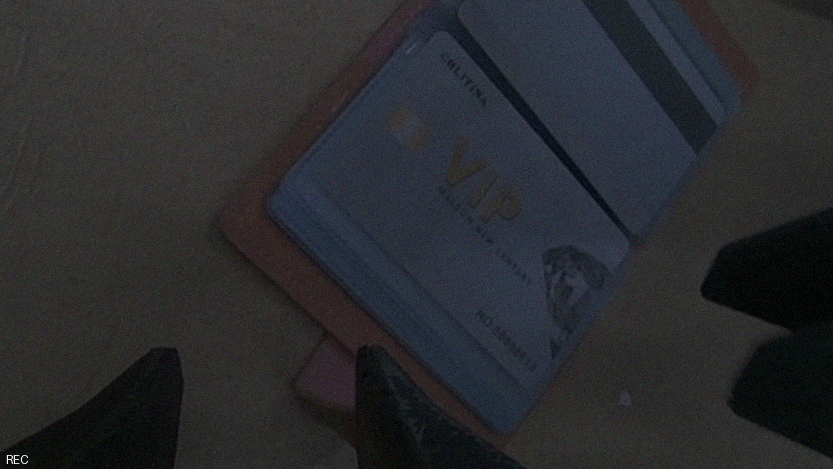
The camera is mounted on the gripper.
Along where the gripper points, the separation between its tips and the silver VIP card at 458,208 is 6.1 centimetres.
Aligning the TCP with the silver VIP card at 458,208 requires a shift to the right.
